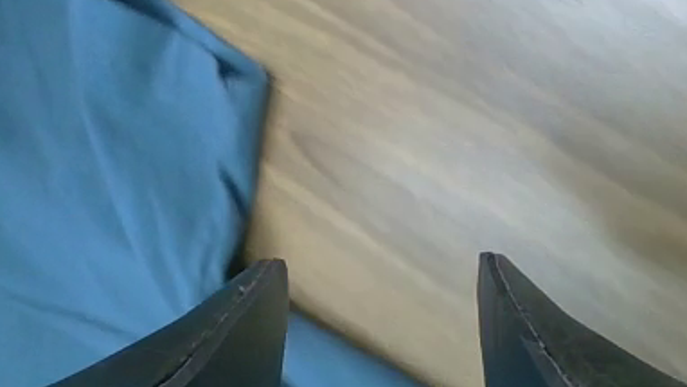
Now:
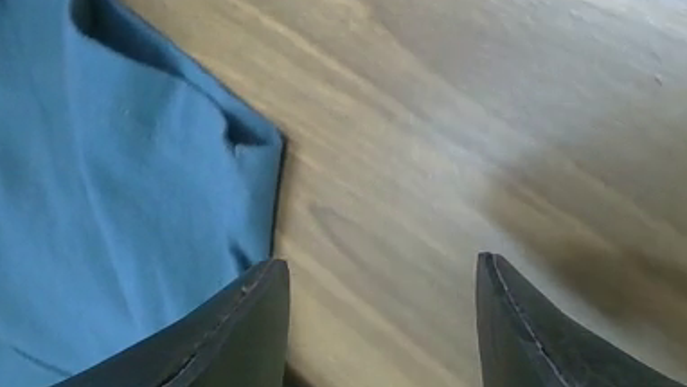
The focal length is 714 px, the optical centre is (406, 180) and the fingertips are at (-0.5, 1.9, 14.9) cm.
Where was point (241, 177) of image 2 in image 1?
[229, 113]
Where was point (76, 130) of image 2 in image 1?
[74, 82]
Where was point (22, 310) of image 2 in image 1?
[16, 255]
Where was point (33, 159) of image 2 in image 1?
[28, 114]
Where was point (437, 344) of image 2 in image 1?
[409, 247]
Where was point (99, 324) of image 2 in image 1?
[95, 258]
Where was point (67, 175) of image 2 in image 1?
[62, 127]
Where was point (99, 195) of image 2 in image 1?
[99, 134]
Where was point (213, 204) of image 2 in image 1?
[204, 137]
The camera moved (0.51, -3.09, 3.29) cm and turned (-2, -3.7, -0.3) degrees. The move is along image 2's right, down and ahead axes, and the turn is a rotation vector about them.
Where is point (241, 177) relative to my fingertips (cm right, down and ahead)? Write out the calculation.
Match in image 1: (229, 113)
Lens distortion: small
Corrected for the turn = (229, 113) rotated by (2, 3.7, 0.3) degrees = (277, 88)
Disparity in y = 88 - 177 = -89 px
Pixels from centre = 88 - 180 = -92 px
Depth = (focal length · move down - pixels from centre · move ahead) / disparity = (714 · (-3.09) - (-92) · 3.29) / (-89) = (-2206.26 - (-302.68)) / (-89) = -1903.58 / (-89) = 21.4 cm
Right of the camera = (x - centre x) · depth / focal length = (241 - 406) · 21.4 / 714 = -4.9 cm
Down from the camera = (y - centre y) · depth / focal length = (177 - 180) · 21.4 / 714 = -0.1 cm
From the fingertips = (right, down, depth) - fingertips = (-4.9, -0.1, 21.4) - (-0.5, 1.9, 14.9) = (-4.4, -2.0, 6.5) cm
Would closing now pinch that exact spot? no
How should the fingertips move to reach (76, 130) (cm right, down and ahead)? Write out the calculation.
Match in image 1: (74, 82)
Lens distortion: small
Corrected for the turn = (74, 82) rotated by (2, 3.7, 0.3) degrees = (127, 58)
Disparity in y = 58 - 130 = -72 px
Pixels from centre = 58 - 180 = -122 px
Depth = (focal length · move down - pixels from centre · move ahead) / disparity = (714 · (-3.09) - (-122) · 3.29) / (-72) = (-2206.26 - (-401.38)) / (-72) = -1804.88 / (-72) = 25.1 cm
Right of the camera = (x - centre x) · depth / focal length = (76 - 406) · 25.1 / 714 = -11.6 cm
Down from the camera = (y - centre y) · depth / focal length = (130 - 180) · 25.1 / 714 = -1.8 cm
From the fingertips = (right, down, depth) - fingertips = (-11.6, -1.8, 25.1) - (-0.5, 1.9, 14.9) = (-11.1, -3.7, 10.2) cm
Would closing now pinch that exact spot? no
